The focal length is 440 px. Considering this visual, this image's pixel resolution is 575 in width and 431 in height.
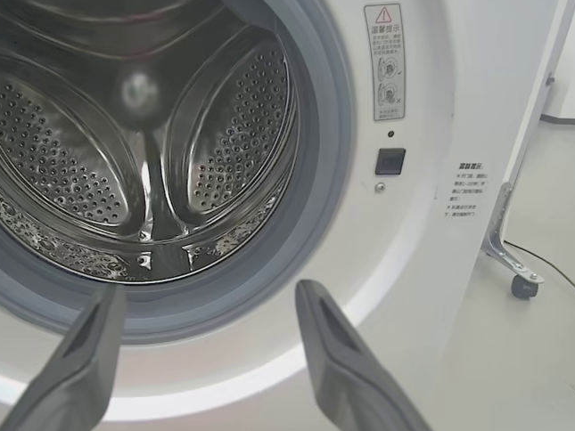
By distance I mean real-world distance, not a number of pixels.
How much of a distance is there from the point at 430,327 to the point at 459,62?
234 mm

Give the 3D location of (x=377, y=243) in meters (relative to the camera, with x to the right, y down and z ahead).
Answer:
(0.074, 0.024, 0.383)

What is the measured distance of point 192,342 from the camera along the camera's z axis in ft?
1.246

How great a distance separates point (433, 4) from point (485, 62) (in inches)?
2.22

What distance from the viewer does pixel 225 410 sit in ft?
1.364

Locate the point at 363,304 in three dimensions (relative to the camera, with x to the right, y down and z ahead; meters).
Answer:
(0.065, 0.078, 0.394)

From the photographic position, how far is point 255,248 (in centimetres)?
37.4

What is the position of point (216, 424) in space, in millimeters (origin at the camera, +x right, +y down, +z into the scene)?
(-70, 213, 423)

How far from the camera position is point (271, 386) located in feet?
1.360

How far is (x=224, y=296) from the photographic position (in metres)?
0.371

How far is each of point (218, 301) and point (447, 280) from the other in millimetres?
201

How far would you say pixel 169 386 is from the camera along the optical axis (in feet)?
1.245

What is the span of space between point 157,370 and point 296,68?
0.912ft

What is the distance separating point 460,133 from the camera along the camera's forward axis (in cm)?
34.9

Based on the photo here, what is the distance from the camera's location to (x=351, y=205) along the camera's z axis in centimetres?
36.6

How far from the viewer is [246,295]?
1.230ft

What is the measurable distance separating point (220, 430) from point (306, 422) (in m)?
0.092

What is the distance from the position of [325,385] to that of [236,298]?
294 millimetres
